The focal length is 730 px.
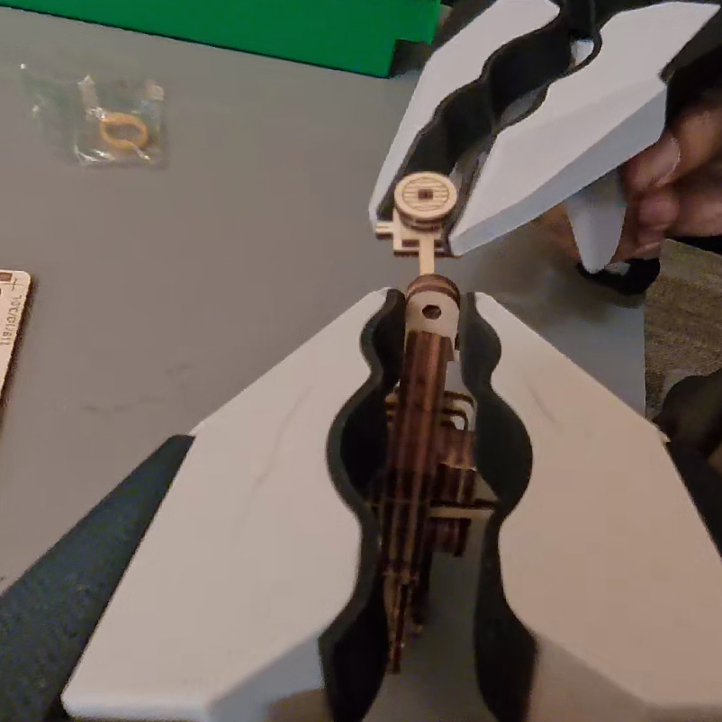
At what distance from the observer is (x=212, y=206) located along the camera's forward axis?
0.310 meters

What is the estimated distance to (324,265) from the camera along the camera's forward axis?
0.297 meters

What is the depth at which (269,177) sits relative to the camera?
330mm

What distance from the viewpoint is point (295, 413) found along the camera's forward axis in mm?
101

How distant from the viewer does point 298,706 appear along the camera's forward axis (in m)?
0.068

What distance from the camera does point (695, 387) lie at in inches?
12.67
